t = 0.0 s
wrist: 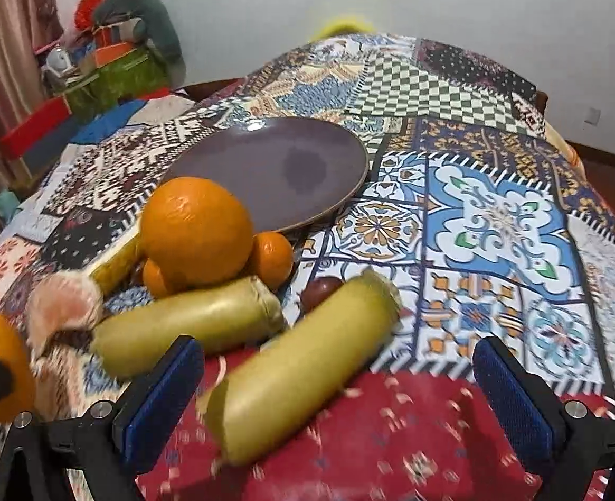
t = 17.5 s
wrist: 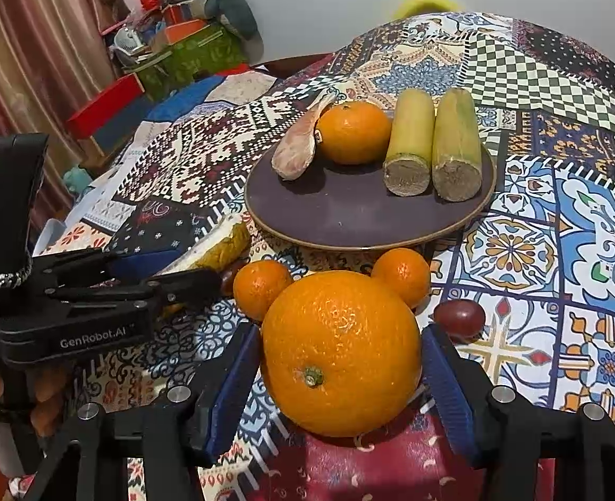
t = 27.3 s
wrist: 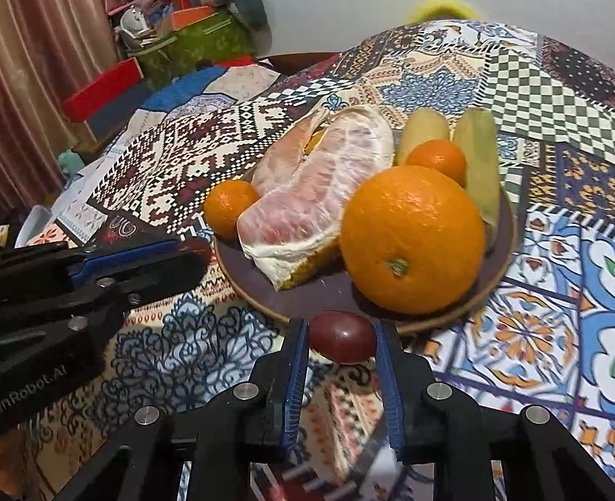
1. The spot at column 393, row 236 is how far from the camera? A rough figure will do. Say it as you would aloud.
twelve centimetres
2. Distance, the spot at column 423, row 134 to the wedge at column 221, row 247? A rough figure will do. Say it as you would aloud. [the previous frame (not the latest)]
sixteen centimetres
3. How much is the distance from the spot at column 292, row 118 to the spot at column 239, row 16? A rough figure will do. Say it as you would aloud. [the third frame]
one hundred forty-one centimetres
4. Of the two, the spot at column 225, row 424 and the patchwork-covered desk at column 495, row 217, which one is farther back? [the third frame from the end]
the patchwork-covered desk at column 495, row 217
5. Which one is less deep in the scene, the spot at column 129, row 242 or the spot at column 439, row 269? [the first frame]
the spot at column 439, row 269
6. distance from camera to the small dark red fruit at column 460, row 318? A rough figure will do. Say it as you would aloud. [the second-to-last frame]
fourteen centimetres
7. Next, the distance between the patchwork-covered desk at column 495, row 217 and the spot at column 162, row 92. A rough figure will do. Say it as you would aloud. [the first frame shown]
one hundred fifteen centimetres
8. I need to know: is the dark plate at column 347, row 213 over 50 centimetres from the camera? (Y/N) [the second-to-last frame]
N
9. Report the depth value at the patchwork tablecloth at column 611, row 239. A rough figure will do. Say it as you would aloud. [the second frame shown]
fifteen centimetres
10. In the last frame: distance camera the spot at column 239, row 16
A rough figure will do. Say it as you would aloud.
one hundred twenty-eight centimetres
